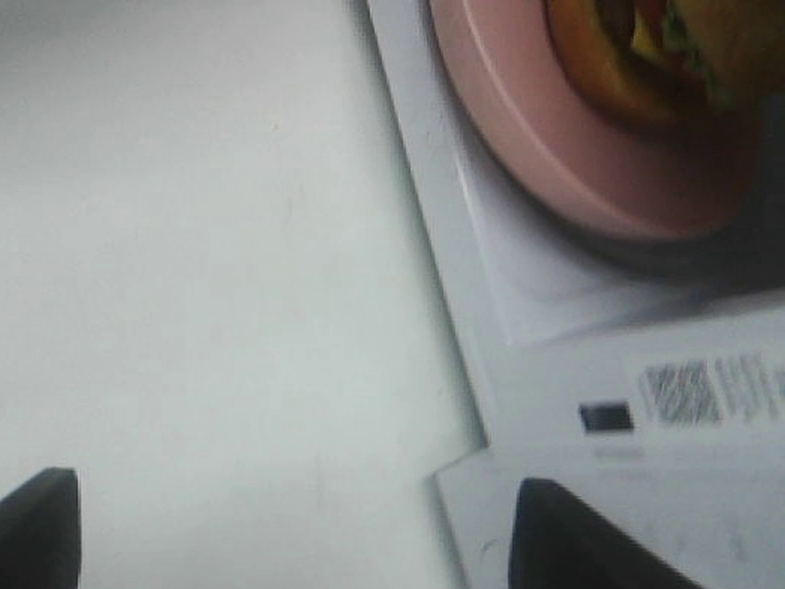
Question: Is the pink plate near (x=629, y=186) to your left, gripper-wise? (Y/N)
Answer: N

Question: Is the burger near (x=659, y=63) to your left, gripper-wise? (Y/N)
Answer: N

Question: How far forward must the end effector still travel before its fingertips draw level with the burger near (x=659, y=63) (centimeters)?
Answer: Around 23.2cm

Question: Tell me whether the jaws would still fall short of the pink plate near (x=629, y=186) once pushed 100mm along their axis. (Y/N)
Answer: Y

